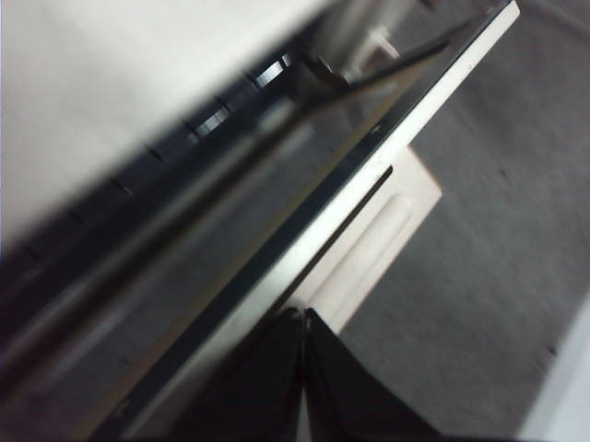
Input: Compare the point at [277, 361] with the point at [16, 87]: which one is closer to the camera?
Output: The point at [277, 361] is nearer the lens.
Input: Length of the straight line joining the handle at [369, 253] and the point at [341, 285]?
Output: They're about 15mm apart.
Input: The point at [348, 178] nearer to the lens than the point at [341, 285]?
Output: Yep.
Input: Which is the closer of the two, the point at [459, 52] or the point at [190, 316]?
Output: It's the point at [190, 316].
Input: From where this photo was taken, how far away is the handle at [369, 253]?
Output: The camera is 142mm from the handle at [369, 253].
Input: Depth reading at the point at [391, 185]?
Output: The camera is 142mm from the point at [391, 185].
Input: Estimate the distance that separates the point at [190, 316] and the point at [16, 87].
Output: It comes to 141mm.
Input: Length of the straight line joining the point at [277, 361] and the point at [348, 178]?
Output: Around 49mm.
